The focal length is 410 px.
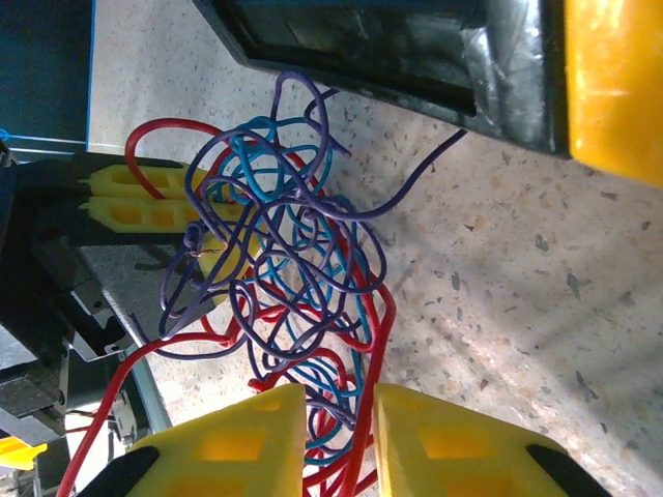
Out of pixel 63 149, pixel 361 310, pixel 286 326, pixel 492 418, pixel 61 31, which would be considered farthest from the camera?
pixel 63 149

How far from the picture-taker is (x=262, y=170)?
0.19 meters

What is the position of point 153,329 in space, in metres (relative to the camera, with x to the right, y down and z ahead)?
(-0.067, 0.029, 0.150)

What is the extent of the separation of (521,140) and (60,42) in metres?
0.63

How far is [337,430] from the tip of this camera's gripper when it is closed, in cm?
6.6

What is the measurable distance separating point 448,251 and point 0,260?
125 mm

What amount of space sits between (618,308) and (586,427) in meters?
0.03

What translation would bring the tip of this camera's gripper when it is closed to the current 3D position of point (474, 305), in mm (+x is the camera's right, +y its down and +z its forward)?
(38, -20, 20)

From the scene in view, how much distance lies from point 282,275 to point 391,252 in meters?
0.07

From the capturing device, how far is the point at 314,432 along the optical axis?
165 mm

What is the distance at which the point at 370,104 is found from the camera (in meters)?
0.14

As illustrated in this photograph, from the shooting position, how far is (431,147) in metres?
0.12

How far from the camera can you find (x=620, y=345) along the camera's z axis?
0.286 ft

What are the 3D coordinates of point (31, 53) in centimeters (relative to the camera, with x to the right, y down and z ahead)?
(-37.3, -24.7, 49.7)

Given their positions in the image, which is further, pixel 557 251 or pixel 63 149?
pixel 63 149

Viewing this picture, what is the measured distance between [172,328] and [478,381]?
0.10 metres

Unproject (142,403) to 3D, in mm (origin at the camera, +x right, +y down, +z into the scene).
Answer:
(-185, 146, 390)

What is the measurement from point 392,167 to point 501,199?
0.04 meters

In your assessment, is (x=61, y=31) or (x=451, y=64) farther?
(x=61, y=31)

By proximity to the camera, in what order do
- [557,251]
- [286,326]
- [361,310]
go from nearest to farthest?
[557,251] < [361,310] < [286,326]

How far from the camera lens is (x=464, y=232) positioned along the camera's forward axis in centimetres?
11.5

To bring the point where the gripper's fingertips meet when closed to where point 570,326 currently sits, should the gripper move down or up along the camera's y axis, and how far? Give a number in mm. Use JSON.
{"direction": "up", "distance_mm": 17}

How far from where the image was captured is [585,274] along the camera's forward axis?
0.09m

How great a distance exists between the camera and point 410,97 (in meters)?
0.09

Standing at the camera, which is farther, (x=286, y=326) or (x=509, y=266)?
(x=286, y=326)

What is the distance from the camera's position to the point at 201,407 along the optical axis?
27.4 cm

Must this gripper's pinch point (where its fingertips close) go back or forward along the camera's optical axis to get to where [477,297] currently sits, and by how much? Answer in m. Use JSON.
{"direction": "forward", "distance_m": 0.020}
